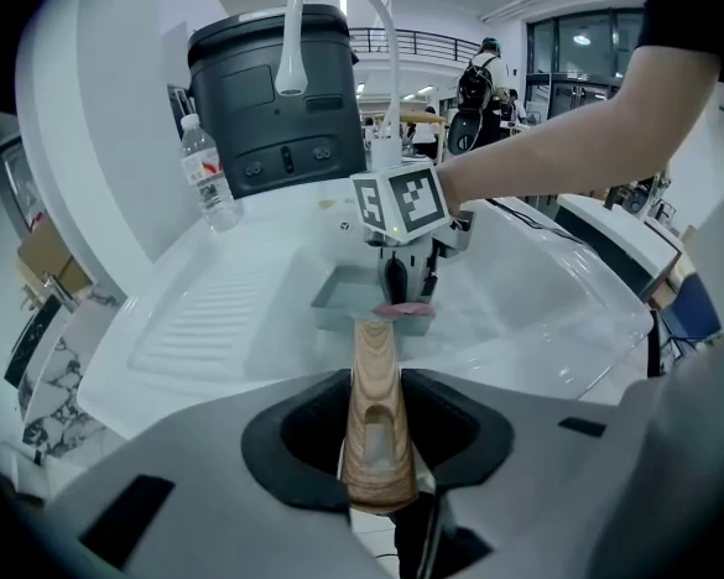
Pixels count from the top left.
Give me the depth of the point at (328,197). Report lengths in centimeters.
about 37.3 centimeters

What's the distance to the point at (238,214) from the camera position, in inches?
about 14.0 inches

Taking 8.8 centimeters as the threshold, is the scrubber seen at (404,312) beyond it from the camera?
yes

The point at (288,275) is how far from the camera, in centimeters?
about 29.8 centimeters

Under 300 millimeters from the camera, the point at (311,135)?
no

